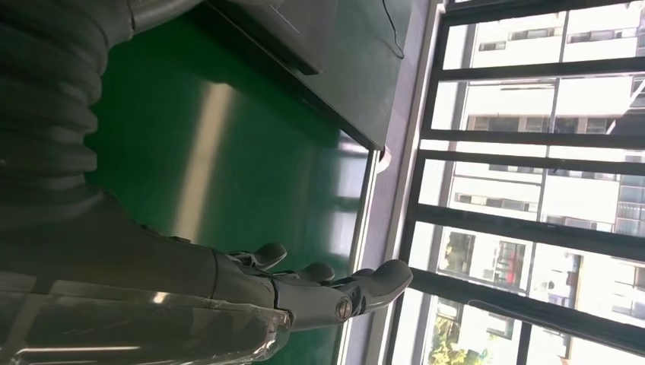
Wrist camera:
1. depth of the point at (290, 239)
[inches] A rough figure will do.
20 inches
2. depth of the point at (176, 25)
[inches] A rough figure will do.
12 inches
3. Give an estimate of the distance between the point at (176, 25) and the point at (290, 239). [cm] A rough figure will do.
32 centimeters
